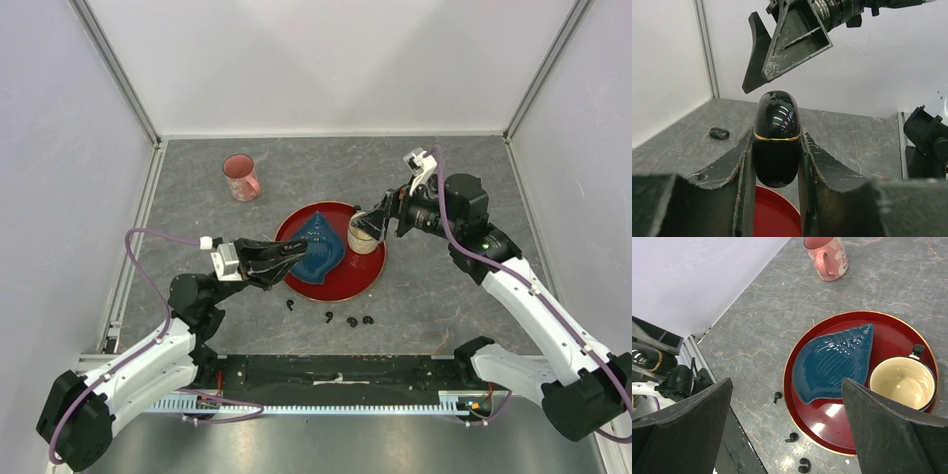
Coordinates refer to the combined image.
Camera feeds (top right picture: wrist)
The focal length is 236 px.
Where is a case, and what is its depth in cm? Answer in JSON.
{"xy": [776, 117], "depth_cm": 10.9}
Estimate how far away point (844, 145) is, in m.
0.636
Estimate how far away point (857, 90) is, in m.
0.796
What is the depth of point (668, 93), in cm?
81.1
